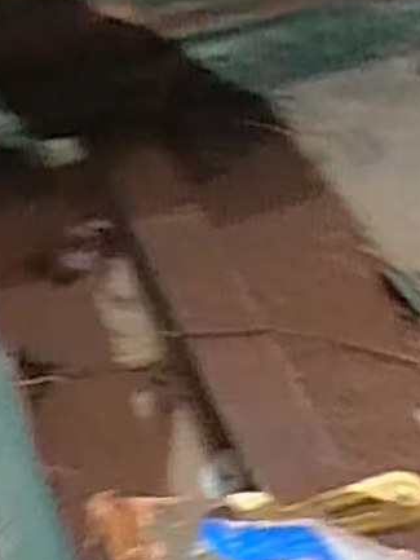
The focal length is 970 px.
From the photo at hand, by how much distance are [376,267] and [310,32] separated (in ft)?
1.764

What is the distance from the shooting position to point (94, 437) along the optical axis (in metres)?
1.659

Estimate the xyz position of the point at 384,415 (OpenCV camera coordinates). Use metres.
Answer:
(0.302, 0.236, 1.671)

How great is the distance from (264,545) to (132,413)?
3.696ft

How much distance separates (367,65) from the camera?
7.100 ft

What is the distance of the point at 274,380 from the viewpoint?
5.434ft

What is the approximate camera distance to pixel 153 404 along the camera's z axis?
1654 millimetres

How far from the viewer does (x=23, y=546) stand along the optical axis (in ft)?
2.108

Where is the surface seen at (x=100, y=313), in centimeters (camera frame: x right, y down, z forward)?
(-19.7, 6.2, 174.5)

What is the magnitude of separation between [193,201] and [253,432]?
57.4cm

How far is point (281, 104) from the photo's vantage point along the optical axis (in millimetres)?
2034

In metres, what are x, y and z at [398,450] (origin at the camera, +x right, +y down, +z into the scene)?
(0.330, 0.299, 1.682)

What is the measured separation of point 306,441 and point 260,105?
29.54 inches

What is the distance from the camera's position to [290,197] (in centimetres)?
195.2

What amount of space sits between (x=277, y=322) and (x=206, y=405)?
187mm

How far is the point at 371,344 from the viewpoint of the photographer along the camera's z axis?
169.8 cm

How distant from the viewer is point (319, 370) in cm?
167.4
